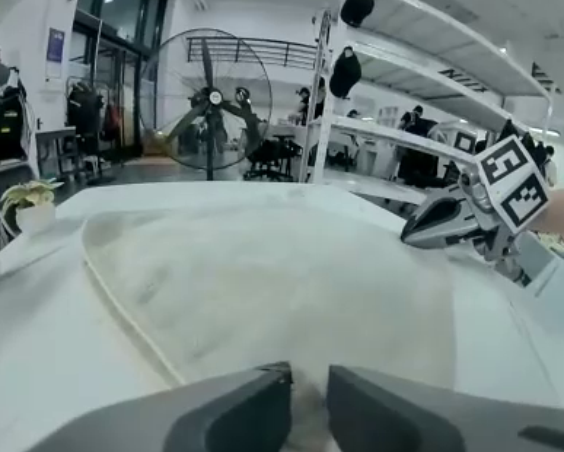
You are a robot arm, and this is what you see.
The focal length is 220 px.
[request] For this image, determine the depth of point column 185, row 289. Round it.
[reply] 15 centimetres
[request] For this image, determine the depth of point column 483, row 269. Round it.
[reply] 25 centimetres
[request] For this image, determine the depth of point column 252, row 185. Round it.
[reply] 57 centimetres
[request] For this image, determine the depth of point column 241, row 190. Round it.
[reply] 51 centimetres
